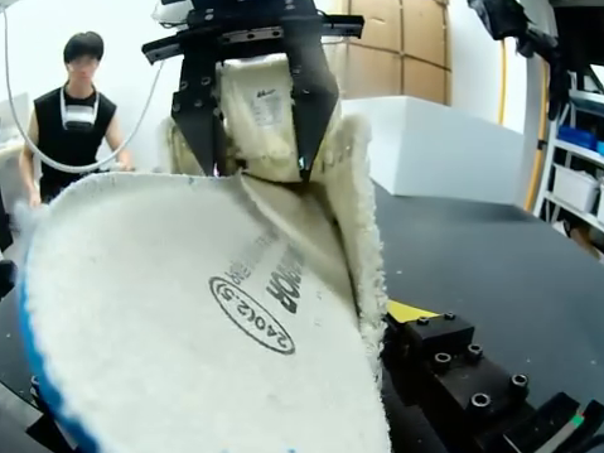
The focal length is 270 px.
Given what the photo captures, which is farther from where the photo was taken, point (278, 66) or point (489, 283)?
point (489, 283)

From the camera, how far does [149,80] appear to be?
3.933 feet

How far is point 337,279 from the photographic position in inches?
3.70

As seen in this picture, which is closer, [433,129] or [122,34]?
[433,129]

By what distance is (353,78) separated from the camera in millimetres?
1270

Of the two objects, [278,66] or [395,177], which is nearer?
[278,66]

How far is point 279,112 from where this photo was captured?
12.0 centimetres

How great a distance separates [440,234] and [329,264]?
21.2cm

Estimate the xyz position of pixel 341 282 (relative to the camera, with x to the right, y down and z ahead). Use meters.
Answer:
(0.014, 0.020, 0.094)

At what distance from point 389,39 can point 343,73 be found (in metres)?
0.379

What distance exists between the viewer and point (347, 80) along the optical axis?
126.9 cm

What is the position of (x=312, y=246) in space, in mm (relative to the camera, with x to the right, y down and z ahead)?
(4, 8, 100)

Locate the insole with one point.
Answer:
(194, 350)

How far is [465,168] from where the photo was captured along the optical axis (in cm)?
36.6

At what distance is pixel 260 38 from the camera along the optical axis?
12.4 cm

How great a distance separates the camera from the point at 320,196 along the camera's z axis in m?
0.120

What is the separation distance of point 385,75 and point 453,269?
56.59 inches

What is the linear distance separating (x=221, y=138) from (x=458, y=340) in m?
0.126
